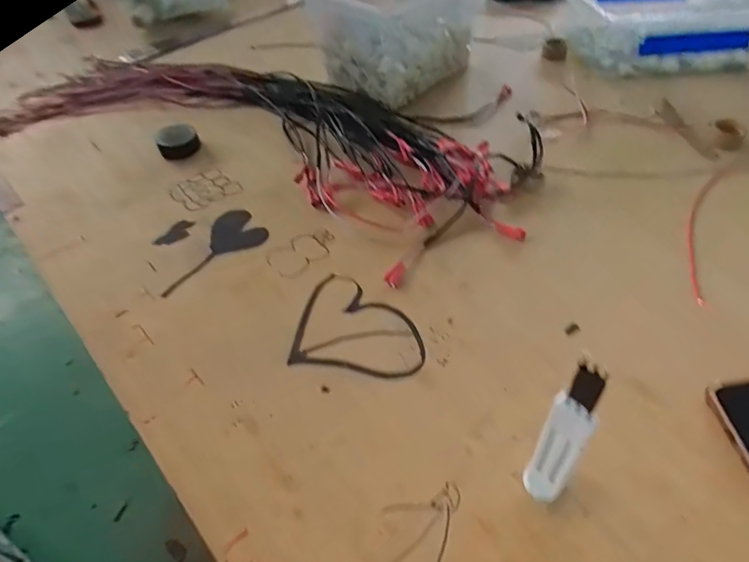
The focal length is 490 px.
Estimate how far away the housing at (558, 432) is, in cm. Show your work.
Opposite edges: (594, 367), (538, 500)
Actual span ≈ 7.8 cm
Apparent span = √((594 - 538)² + (500 - 367)²) = 144 px
Distance from the camera = focal length · actual span / apparent span = 490 · 7.8 / 144 = 26.5 cm
